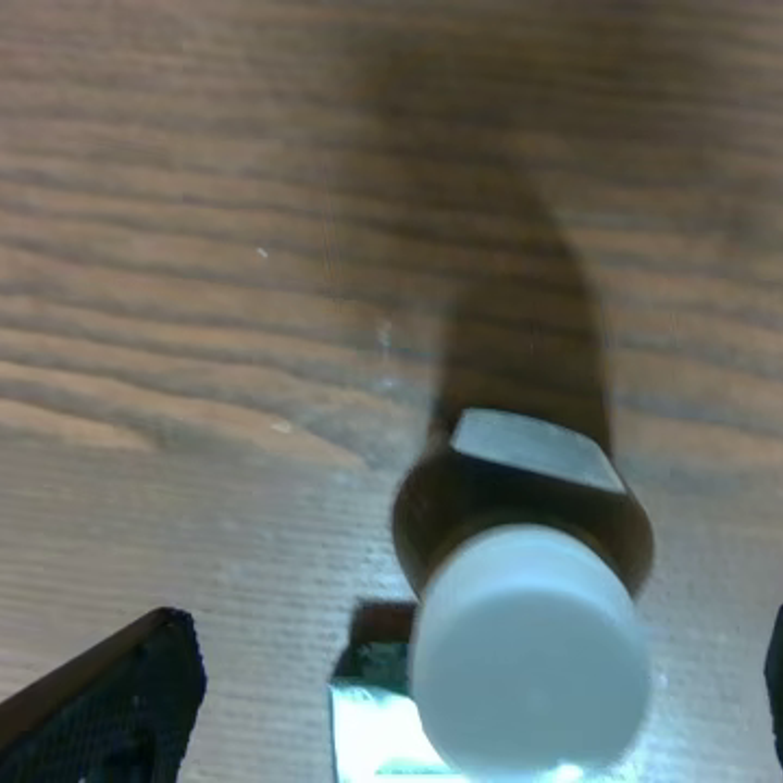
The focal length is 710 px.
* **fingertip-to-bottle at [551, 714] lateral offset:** Right by 1 centimeter
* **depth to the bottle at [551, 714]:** 8 centimeters
